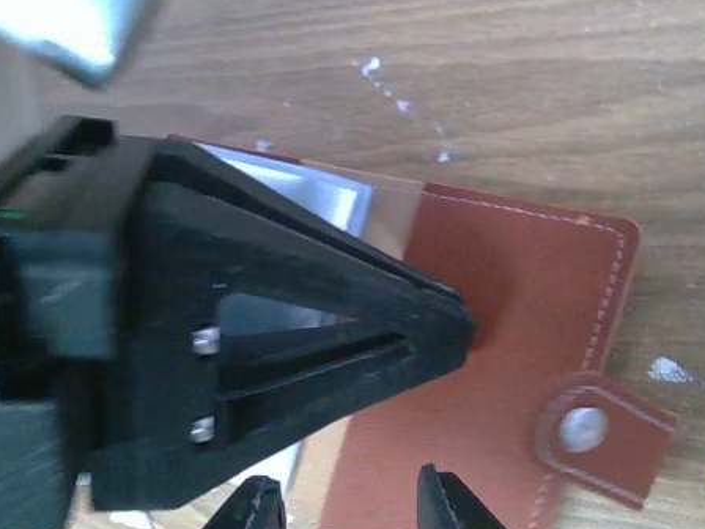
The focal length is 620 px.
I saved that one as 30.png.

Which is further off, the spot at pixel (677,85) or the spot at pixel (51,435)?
the spot at pixel (677,85)

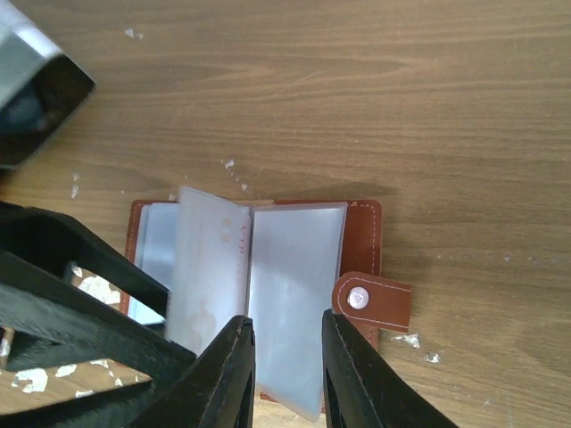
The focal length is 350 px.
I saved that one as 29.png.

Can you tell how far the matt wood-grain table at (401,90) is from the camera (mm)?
189 mm

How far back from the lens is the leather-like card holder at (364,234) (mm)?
172 mm

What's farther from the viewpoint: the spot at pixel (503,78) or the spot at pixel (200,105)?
the spot at pixel (200,105)

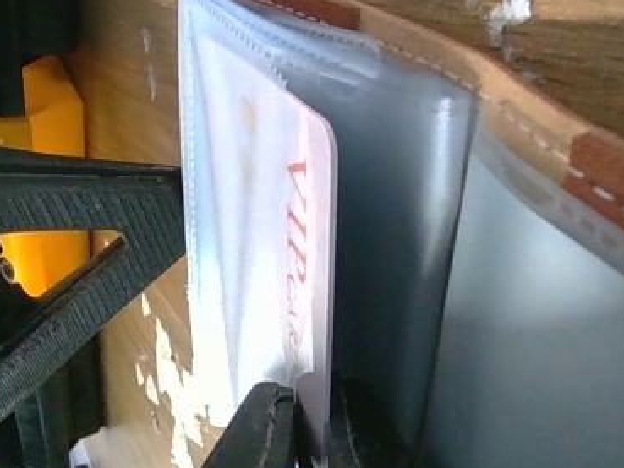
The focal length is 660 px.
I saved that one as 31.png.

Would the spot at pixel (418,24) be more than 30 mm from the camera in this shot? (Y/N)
Y

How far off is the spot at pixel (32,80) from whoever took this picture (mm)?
235 mm

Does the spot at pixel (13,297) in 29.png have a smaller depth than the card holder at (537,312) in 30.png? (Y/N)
Y

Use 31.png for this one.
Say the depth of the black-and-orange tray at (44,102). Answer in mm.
235 mm

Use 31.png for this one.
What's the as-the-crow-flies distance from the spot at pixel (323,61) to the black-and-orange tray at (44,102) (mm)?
180 mm

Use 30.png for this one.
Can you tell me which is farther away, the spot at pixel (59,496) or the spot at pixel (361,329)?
the spot at pixel (361,329)

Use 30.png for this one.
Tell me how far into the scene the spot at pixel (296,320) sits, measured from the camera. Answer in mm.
160 mm

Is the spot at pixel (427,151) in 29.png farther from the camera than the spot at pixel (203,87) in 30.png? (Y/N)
N

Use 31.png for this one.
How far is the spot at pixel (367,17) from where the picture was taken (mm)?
82 mm

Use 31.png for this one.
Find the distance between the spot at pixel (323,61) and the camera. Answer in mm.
85 mm

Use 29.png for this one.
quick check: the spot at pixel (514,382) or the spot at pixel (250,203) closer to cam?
the spot at pixel (514,382)

